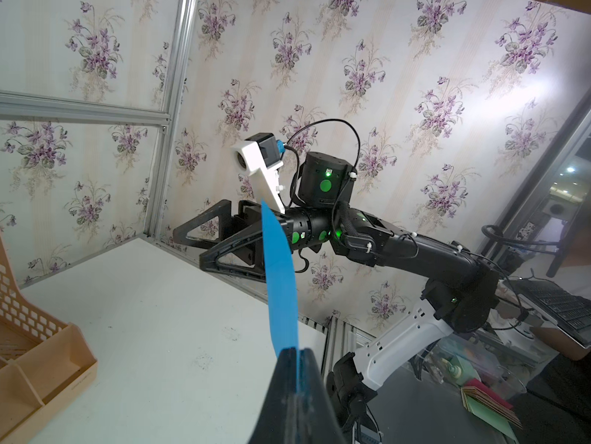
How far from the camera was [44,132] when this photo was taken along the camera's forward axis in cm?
53.6

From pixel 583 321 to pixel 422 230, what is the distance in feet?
1.25

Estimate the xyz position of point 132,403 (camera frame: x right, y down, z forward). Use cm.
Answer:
(-29.8, 31.2, 46.4)

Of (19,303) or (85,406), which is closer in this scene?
(85,406)

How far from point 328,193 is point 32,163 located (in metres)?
0.65

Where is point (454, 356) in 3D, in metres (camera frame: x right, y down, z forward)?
(0.547, 0.432, 0.850)

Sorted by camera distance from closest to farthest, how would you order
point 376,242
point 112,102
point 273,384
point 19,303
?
point 273,384
point 376,242
point 19,303
point 112,102

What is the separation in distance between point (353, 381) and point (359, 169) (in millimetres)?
515

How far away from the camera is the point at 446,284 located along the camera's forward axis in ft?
1.33

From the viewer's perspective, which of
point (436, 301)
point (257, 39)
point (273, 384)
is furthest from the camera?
point (257, 39)

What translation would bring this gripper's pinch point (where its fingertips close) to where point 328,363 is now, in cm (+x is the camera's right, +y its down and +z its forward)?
(9.1, 32.1, 60.1)

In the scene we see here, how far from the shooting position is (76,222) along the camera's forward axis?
0.68 metres

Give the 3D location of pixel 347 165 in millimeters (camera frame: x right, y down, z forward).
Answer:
(69, -71, 332)

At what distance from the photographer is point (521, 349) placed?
3.559ft

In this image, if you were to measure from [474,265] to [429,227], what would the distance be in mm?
355

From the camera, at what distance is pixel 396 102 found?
2.221 feet

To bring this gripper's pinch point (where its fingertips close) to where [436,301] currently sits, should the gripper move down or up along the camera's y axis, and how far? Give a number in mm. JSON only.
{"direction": "down", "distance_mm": 80}

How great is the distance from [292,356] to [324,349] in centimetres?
73.9

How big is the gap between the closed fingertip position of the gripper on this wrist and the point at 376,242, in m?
0.28

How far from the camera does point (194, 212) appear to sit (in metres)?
0.91

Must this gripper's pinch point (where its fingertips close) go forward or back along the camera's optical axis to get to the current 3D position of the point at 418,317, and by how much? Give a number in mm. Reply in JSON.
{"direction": "forward", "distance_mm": 361}

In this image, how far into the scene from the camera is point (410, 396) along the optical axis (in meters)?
0.71

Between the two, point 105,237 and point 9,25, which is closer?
point 9,25

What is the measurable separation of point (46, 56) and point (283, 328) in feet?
2.34

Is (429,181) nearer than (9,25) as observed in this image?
No

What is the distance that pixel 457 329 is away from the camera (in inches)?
16.63

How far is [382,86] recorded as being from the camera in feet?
2.22
